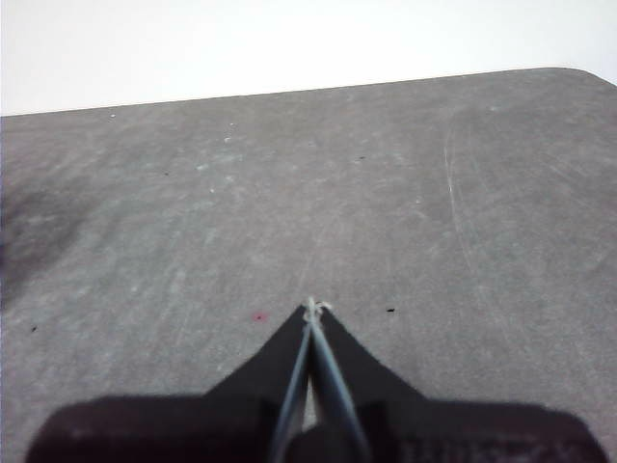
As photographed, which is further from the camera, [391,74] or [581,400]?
[391,74]

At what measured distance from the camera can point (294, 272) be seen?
0.329 metres

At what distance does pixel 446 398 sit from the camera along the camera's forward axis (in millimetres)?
231

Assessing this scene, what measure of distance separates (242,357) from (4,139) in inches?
23.23

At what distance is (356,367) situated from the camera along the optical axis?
0.091m

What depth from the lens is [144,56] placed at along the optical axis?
684 millimetres

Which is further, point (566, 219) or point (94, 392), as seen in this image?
point (566, 219)

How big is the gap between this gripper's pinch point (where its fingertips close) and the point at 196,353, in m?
0.165

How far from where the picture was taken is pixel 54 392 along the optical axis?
0.256 metres

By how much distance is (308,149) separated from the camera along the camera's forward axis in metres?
0.517

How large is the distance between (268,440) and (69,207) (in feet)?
1.482

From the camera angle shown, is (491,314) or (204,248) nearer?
(491,314)

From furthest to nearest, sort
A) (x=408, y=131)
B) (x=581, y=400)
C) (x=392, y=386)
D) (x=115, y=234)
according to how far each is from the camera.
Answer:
(x=408, y=131), (x=115, y=234), (x=581, y=400), (x=392, y=386)

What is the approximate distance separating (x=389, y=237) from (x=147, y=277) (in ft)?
0.640

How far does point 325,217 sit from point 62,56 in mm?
563

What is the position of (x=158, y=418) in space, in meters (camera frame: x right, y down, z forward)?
(-0.019, 0.023, 0.053)

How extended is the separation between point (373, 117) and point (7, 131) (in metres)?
0.555

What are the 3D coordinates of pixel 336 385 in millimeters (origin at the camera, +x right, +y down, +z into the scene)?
(4, 31, 87)

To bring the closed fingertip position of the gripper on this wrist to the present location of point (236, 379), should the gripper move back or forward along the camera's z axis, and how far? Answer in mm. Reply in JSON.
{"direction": "back", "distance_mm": 49}

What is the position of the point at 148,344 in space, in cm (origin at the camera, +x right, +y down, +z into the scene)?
(-10.8, 7.4, 28.1)

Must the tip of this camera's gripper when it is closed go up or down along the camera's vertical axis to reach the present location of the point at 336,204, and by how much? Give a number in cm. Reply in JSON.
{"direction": "up", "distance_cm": 5.0}

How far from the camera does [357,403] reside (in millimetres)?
77

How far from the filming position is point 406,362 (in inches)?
9.95

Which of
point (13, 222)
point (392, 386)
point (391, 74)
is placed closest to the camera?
point (392, 386)

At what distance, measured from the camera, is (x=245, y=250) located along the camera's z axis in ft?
1.176

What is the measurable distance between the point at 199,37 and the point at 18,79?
0.999 feet

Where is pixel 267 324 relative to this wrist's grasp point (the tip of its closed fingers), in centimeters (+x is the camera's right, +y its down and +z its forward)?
(-3.2, 3.6, 15.3)
